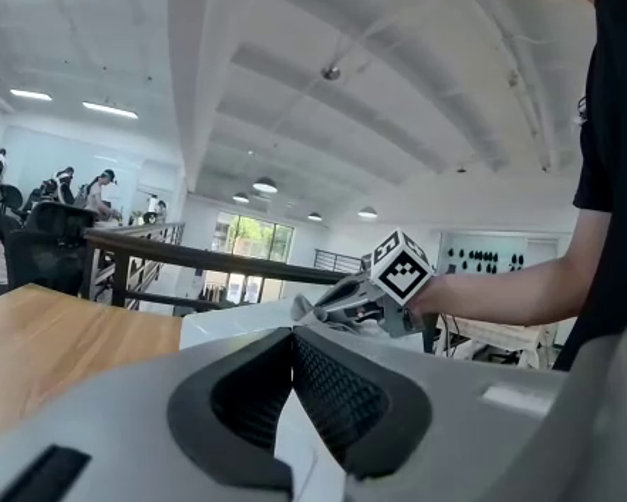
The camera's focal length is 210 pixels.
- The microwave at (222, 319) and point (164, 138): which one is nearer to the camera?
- the microwave at (222, 319)
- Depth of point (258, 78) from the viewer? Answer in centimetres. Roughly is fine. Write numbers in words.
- two hundred seventy-six centimetres
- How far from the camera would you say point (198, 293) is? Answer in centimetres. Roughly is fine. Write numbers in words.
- six hundred forty-three centimetres
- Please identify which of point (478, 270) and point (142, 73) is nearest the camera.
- point (142, 73)
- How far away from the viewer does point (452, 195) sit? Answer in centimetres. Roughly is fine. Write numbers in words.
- four hundred ninety-five centimetres
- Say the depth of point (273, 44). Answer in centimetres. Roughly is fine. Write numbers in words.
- two hundred eight centimetres
